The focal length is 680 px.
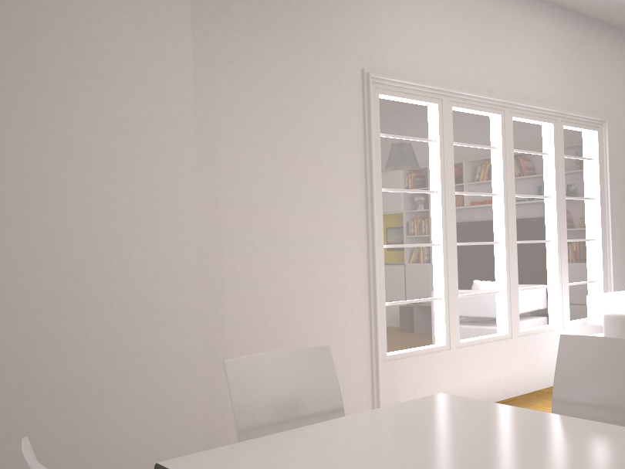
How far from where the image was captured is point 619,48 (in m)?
7.06

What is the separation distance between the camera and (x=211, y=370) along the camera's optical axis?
3.90m

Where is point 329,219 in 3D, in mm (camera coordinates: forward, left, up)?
(4494, -115, 96)

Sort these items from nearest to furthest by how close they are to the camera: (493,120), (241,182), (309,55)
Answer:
(241,182) → (309,55) → (493,120)

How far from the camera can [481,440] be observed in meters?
2.00

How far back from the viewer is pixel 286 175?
4.29m

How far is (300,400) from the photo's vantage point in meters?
2.50

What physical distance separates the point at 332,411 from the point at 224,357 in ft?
4.98

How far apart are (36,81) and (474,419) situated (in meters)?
2.42

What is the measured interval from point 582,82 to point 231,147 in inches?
161

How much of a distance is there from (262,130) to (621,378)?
251 centimetres

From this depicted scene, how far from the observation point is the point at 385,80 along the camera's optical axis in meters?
4.84

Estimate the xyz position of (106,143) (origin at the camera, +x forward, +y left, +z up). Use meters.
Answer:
(3.38, 1.01, 0.44)

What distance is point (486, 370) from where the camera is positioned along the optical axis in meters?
5.48

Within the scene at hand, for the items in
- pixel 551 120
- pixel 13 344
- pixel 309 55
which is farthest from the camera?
pixel 551 120

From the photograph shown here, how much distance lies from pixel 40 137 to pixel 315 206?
1.79 m

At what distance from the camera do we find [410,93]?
5020 mm

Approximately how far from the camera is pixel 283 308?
4.23 meters

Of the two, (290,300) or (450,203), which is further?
(450,203)

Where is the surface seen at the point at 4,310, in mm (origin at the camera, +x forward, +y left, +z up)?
(3060, 1360, -338)

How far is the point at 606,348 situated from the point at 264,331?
2.11 metres

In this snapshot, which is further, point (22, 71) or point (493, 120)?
point (493, 120)
